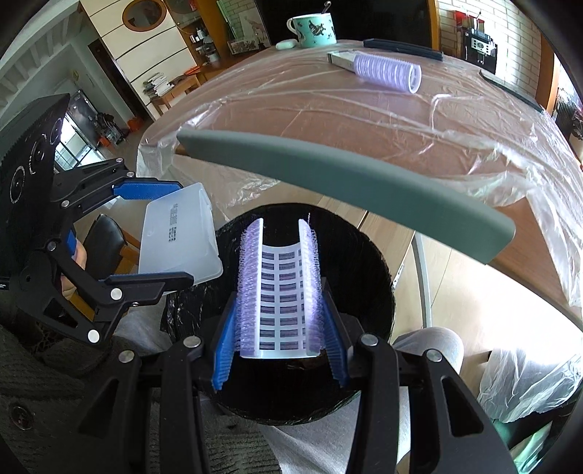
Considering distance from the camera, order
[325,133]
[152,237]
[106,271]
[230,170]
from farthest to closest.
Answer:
[106,271]
[230,170]
[325,133]
[152,237]

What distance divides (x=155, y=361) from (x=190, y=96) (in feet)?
1.443

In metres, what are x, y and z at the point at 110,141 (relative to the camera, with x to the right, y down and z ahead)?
(-3.291, -2.026, 3.074)

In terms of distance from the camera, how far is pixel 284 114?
0.194 meters

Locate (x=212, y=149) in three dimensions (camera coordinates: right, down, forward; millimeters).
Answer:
(-63, -90, 189)

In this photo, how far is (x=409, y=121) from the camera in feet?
0.486

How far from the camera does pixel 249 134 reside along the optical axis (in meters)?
0.157

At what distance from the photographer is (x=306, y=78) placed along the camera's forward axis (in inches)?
9.23

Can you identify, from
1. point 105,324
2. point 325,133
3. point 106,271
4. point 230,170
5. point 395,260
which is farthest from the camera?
point 106,271

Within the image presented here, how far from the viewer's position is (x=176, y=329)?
0.720ft

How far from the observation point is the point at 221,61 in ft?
5.622

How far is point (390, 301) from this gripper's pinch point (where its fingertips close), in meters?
0.110

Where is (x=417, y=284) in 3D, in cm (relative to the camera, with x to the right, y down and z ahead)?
(56.6, 15.9, 79.4)

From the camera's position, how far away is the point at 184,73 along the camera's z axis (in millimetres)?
1929

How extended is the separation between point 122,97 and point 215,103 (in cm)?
407.9

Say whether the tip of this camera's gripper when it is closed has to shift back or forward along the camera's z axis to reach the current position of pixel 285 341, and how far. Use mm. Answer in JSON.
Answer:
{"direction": "back", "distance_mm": 38}

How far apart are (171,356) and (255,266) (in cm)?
5.5

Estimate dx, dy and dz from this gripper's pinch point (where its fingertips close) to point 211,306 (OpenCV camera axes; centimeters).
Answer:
(-9.3, 4.4, 15.1)

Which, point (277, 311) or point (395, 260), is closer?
point (277, 311)

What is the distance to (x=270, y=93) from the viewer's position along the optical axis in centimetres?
23.2

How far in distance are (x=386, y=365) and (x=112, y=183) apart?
20.8 cm

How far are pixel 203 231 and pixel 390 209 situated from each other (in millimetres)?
116

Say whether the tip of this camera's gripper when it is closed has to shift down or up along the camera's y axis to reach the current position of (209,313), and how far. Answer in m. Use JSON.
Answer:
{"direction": "down", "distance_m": 0.053}

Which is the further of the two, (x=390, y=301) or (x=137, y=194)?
(x=390, y=301)

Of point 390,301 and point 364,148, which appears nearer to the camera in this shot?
point 364,148

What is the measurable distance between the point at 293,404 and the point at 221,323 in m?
0.144

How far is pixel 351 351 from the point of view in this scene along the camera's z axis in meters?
0.072
